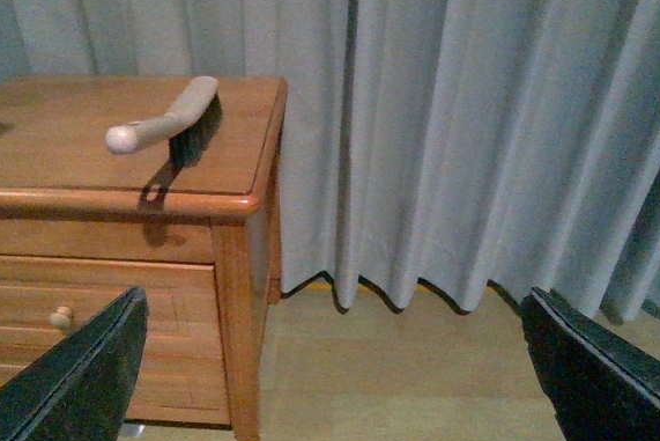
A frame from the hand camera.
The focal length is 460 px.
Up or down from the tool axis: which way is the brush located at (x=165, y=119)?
down
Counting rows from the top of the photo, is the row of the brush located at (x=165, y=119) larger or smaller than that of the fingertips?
smaller
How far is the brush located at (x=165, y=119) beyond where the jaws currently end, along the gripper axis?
33.3 cm
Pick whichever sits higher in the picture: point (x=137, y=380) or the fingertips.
the fingertips
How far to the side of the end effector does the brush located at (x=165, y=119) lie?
12.8 cm to the left
